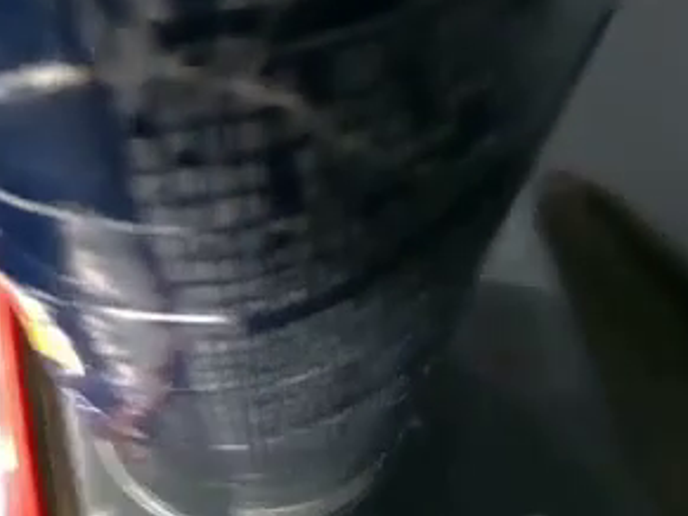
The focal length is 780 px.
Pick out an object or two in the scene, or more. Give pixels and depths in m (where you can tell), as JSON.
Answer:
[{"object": "chip can", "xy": [256, 114]}, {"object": "red strip", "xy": [15, 434], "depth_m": 0.165}]

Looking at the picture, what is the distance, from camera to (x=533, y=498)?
0.169 meters

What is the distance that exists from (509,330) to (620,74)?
0.279 ft

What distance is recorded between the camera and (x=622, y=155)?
0.212 metres

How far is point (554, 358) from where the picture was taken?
184mm

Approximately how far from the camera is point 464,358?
18.1 cm

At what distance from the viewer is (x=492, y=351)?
0.599ft

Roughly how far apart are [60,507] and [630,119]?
17.1 cm

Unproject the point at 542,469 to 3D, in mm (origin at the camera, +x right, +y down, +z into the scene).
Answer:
(40, 43, 172)

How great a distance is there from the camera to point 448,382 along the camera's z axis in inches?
7.02

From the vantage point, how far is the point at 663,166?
0.689 feet

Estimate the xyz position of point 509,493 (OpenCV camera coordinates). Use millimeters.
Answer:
(32, 48, 169)

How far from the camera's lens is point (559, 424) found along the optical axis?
0.581 ft

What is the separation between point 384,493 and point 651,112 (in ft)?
0.407
